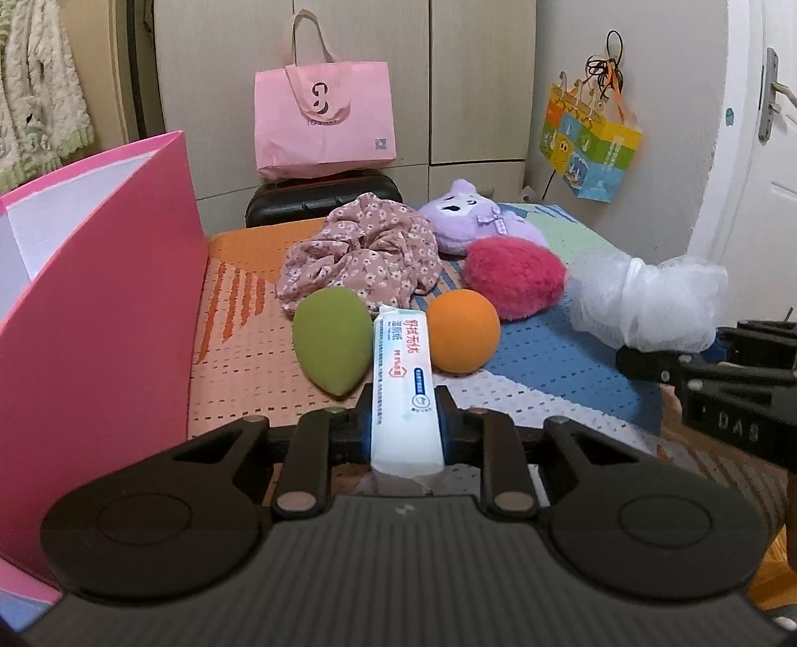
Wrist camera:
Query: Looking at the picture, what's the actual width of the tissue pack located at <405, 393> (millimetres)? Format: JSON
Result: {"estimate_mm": 21}
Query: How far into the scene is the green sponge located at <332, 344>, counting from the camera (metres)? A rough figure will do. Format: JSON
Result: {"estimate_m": 0.17}
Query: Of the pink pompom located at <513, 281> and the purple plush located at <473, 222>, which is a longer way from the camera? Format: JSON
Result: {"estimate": "purple plush"}
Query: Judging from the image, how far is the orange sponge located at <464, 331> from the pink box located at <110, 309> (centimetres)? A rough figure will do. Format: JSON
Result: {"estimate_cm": 15}
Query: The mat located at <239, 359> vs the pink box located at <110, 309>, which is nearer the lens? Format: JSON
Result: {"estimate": "pink box"}
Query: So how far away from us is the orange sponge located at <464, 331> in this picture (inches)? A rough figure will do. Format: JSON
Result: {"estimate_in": 7}
